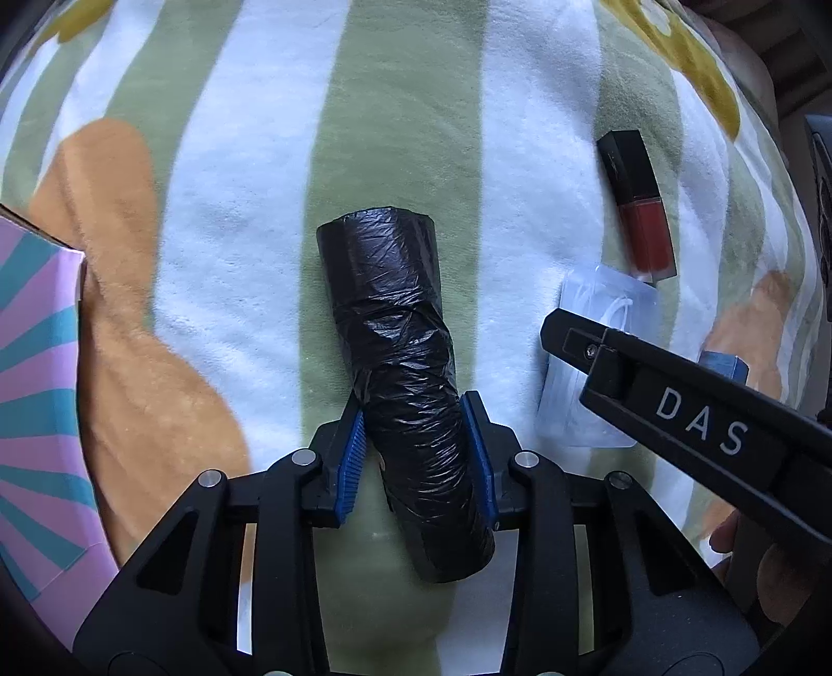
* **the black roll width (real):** 1.3 inches.
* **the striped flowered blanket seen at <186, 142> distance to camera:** 4.0 inches.
